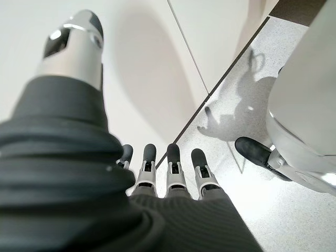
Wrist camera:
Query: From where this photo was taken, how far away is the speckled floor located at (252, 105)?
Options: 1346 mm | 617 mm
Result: 617 mm
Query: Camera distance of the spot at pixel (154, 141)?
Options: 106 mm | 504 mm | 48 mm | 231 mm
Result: 504 mm
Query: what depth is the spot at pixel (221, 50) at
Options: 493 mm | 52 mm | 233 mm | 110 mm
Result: 493 mm
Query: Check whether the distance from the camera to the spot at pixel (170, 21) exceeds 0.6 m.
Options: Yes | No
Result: No
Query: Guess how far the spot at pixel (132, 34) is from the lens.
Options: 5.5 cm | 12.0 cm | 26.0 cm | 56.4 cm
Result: 26.0 cm
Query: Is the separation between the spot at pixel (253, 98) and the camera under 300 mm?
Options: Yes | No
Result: No
